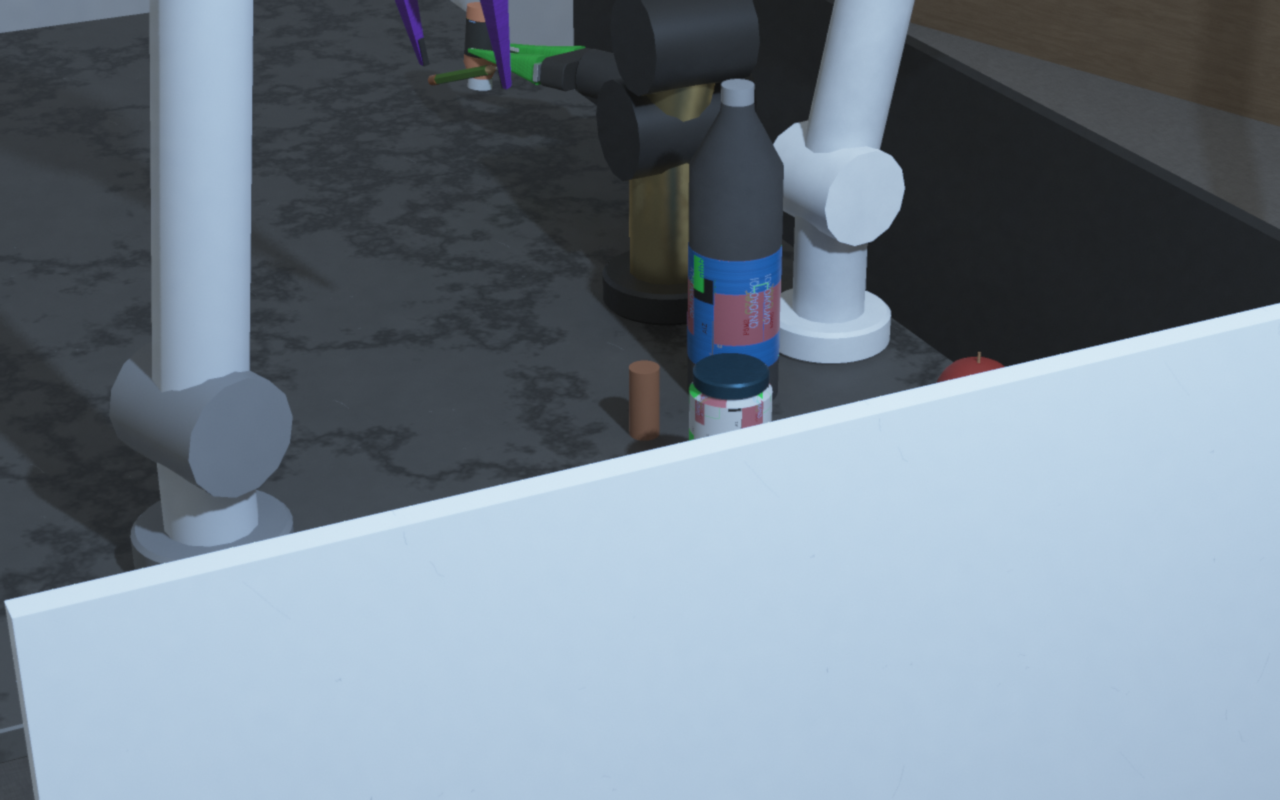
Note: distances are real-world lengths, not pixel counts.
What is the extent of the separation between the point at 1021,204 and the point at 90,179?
3.596 feet

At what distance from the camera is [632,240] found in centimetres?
235.2

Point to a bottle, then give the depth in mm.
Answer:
[735,237], 2089 mm

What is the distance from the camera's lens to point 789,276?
2451 millimetres

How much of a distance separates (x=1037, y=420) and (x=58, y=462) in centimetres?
97.7

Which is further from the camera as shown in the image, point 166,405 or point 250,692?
point 166,405

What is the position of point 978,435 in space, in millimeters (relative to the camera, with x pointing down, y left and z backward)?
(23, -224, -1503)

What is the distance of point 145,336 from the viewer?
2322 millimetres

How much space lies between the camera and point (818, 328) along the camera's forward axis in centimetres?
225.2

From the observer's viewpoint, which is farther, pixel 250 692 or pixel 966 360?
pixel 966 360

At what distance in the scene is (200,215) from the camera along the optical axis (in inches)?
69.35

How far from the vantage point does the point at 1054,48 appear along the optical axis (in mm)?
5681

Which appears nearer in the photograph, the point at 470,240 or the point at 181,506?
the point at 181,506

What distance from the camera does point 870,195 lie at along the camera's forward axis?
86.45 inches

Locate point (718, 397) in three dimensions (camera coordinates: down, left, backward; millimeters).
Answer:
(-2, -66, -1904)

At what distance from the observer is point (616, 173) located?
231.1 cm

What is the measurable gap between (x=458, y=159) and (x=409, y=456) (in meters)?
0.759

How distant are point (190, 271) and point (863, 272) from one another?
74.8 centimetres
